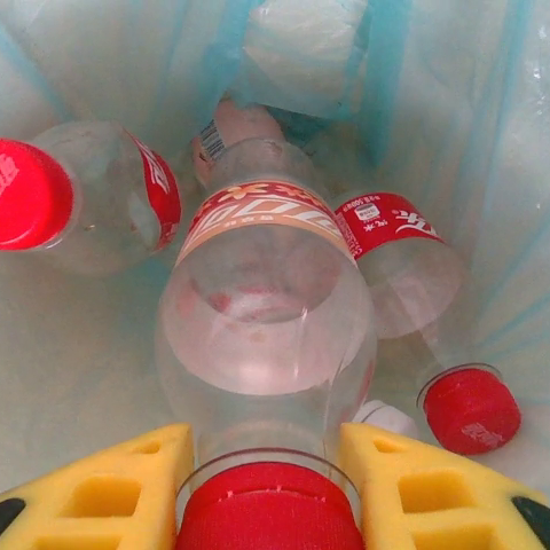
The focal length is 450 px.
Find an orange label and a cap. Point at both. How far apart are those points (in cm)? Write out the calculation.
Orange label: at (264, 201), depth ≈ 13.9 cm
Cap: at (7, 194), depth ≈ 11.5 cm
Difference in the image plane ≈ 6.6 cm
Depth difference = 13.9 − 11.5 = 2.4 cm
Distance = √(difference in the image plane² + depth difference²) = √(6.6² + 2.4²) = 7.0 cm
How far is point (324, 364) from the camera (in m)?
0.102
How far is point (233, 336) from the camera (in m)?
0.103
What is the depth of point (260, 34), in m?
0.214
